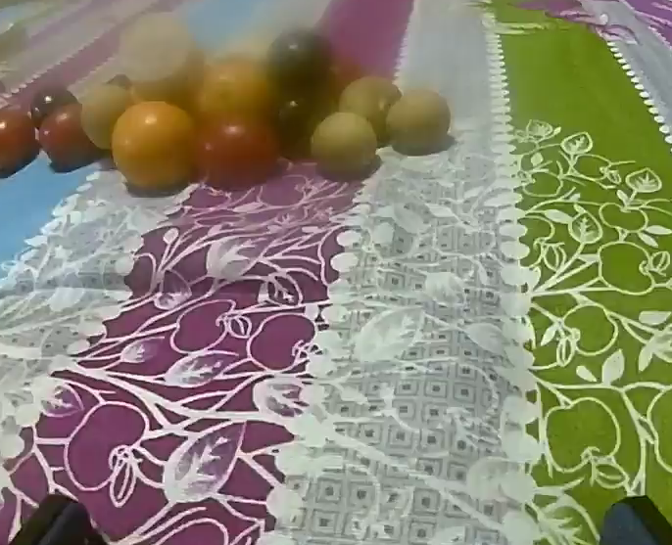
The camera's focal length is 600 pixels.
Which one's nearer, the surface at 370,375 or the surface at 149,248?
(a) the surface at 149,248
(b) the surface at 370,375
(b) the surface at 370,375
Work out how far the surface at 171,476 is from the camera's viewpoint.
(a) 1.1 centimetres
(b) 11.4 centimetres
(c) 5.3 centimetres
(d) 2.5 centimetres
(b) 11.4 centimetres
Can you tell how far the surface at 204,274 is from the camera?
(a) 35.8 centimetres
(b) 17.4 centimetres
(b) 17.4 centimetres
